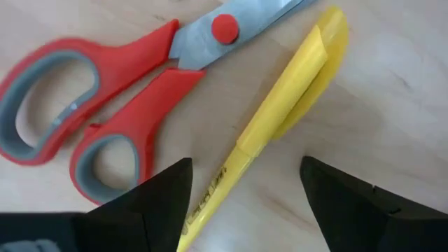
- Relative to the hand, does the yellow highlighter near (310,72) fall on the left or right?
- That's right.
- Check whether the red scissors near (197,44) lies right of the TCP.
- No.
